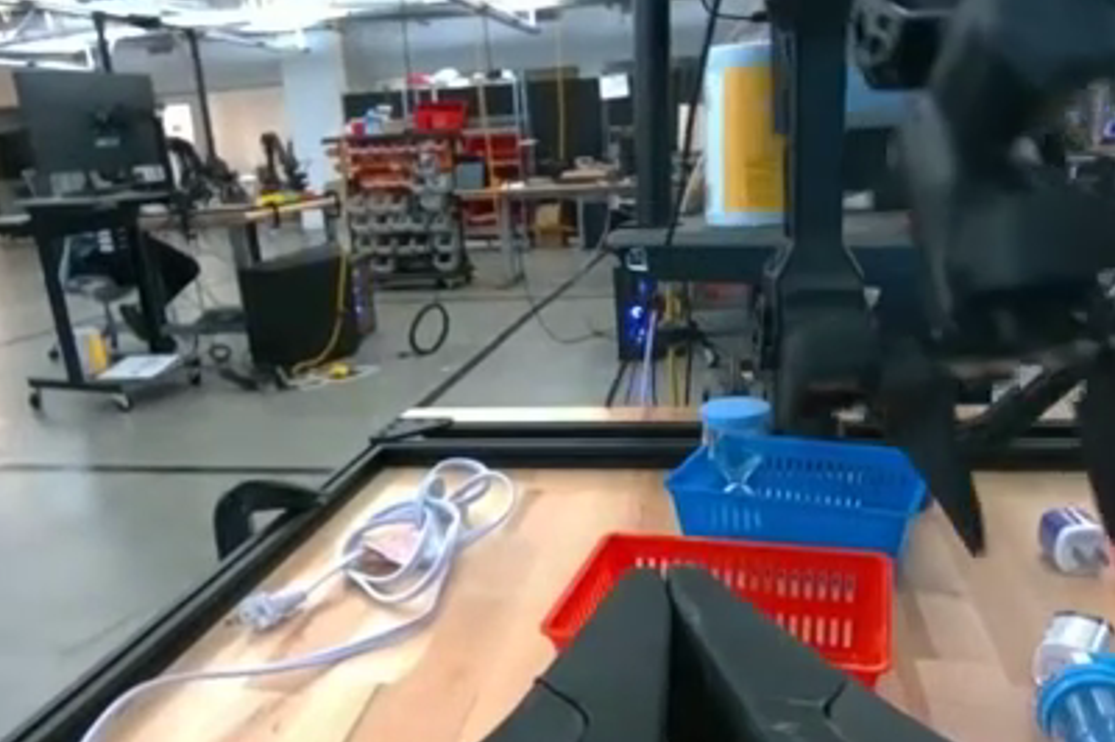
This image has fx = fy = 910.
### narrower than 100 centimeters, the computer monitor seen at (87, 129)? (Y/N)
Y.

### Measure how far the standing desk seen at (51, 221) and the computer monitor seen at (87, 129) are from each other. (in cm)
38.9 centimeters.

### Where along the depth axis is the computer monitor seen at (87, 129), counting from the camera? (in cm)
349.7 centimeters.

